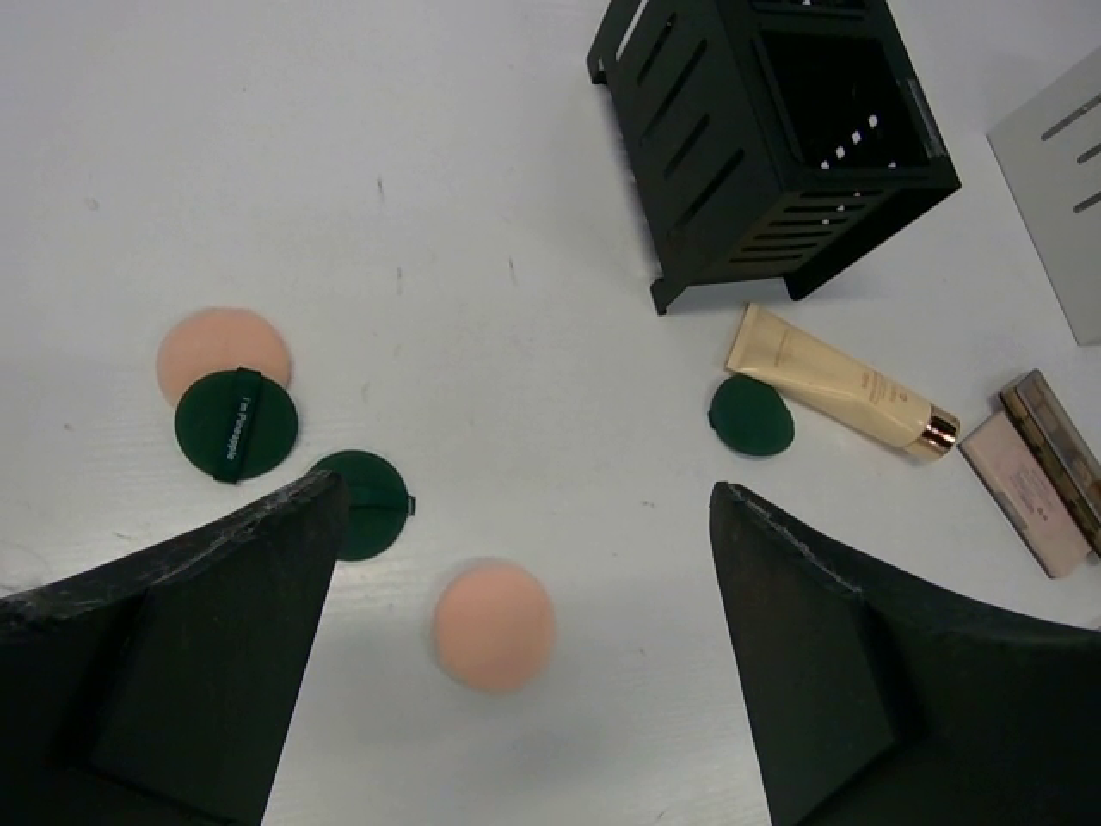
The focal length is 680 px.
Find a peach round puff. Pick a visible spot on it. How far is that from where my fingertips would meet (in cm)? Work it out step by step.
Where the fingertips would meet: pixel (522, 494), depth ≈ 14.9 cm
Peach round puff: pixel (494, 625), depth ≈ 32.8 cm
Forward = object depth - fingertip depth = 32.8 - 14.9 = 17.9 cm
Right of the fingertips ≈ -2.1 cm
Down from the fingertips ≈ 8.4 cm
Distance = √(forward² + right² + down²) = √(17.9² + (-2.1)² + 8.4²) = 19.9 cm
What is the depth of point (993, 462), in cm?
43.7
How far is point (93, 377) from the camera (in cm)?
31.2
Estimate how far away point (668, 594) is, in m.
0.361
